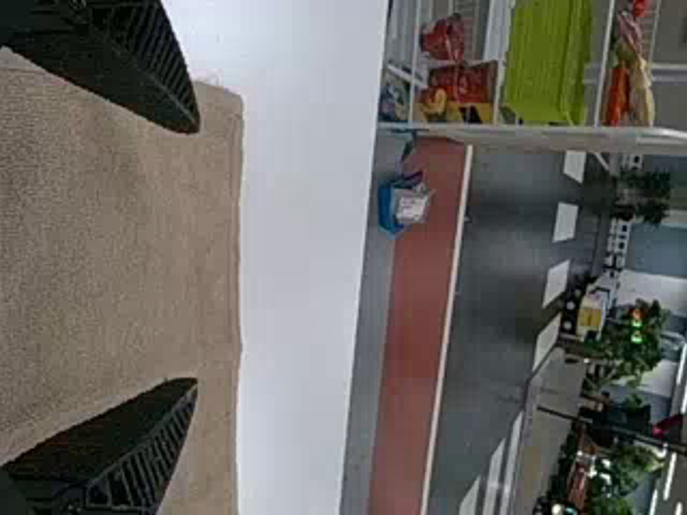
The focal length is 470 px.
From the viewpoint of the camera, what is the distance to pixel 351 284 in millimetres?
511

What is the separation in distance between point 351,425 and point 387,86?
1.538 m

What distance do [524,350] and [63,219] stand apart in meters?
5.886

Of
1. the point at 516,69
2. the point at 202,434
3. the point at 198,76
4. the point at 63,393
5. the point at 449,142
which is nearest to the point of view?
the point at 63,393

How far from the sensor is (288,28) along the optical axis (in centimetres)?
37.3

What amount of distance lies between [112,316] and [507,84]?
51.37 inches

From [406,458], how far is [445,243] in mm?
1371

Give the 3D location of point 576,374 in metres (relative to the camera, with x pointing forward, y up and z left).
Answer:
(8.660, -2.288, -4.548)

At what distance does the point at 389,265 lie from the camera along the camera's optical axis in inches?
89.85

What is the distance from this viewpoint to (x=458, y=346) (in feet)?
11.118

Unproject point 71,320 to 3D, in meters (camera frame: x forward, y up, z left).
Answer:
(0.276, -0.036, 0.152)

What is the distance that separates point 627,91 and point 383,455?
217.9 centimetres

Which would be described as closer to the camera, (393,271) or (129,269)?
(129,269)

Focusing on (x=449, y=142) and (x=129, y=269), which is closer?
(x=129, y=269)

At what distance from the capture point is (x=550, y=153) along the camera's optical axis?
507.3 cm

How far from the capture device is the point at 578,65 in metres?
1.251

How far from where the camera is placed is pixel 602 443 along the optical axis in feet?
32.564

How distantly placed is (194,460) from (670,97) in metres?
1.948

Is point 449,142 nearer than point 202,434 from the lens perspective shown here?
No

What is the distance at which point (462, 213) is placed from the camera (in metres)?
3.035

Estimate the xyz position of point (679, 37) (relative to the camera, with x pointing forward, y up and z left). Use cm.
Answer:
(156.5, 80.3, -122.3)

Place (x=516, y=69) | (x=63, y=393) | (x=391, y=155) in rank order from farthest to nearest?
(x=391, y=155) > (x=516, y=69) > (x=63, y=393)

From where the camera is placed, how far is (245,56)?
13.55 inches
